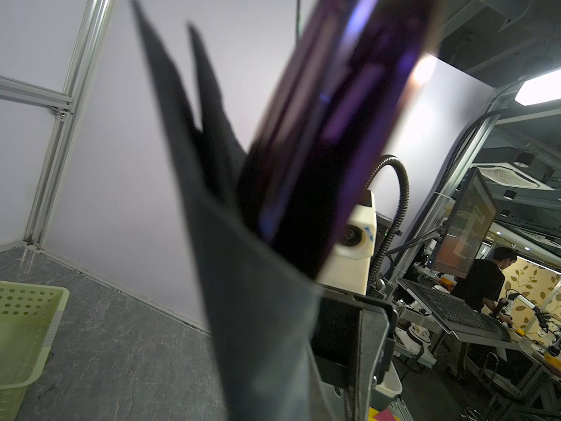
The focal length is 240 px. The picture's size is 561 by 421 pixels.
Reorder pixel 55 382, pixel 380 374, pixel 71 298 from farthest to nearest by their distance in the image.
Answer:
pixel 71 298 → pixel 55 382 → pixel 380 374

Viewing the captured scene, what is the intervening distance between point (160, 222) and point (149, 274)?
6.32 inches

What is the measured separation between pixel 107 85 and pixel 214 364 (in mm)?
807

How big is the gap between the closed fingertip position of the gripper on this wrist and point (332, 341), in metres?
0.112

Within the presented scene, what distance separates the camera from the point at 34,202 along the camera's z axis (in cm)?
66.7

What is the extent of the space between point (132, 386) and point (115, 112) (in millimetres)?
637

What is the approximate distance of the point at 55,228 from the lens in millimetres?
707

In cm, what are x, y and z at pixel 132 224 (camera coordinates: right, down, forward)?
(-44.8, 3.8, 70.3)

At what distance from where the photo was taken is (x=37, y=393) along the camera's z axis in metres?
0.401

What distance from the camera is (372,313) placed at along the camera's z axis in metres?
0.171

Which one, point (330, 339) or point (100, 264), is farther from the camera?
point (100, 264)

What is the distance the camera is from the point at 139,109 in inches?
25.49

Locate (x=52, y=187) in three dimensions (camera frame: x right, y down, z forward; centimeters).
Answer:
(-66.3, -6.2, 67.0)

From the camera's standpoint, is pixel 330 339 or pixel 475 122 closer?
pixel 330 339

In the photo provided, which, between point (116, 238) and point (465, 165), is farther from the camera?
point (116, 238)

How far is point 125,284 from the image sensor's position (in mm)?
727

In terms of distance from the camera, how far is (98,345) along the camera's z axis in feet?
1.691

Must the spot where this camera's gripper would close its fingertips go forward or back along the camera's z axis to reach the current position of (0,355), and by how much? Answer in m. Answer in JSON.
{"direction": "forward", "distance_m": 0.321}

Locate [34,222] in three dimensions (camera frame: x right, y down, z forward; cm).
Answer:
(-72.6, 3.4, 68.2)

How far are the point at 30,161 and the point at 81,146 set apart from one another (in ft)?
0.389

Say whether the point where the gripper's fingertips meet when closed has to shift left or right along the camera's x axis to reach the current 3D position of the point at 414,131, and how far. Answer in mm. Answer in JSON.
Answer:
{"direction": "right", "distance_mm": 375}

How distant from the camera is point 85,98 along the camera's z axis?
2.074 feet

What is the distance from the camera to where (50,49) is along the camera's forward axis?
540mm

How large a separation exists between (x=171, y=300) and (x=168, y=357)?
0.192 meters

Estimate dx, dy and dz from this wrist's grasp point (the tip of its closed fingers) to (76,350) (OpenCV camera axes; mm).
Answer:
(-422, 222, 391)

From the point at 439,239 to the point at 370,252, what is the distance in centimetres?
43.5

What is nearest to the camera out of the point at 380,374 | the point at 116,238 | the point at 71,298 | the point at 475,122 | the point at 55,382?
the point at 380,374
